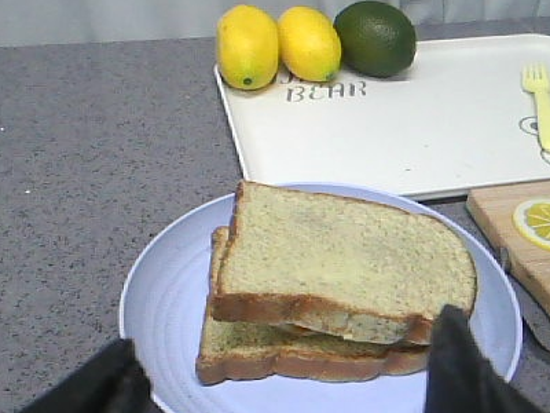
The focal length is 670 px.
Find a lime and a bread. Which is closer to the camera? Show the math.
Lime: at (377, 36), depth ≈ 63.8 cm
Bread: at (341, 266), depth ≈ 36.6 cm
Compare the depths: 36.6 < 63.8
Closer: bread
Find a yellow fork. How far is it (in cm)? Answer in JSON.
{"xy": [536, 80], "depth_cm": 66.0}
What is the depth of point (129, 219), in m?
0.491
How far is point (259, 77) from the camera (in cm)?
62.4
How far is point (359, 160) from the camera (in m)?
0.556
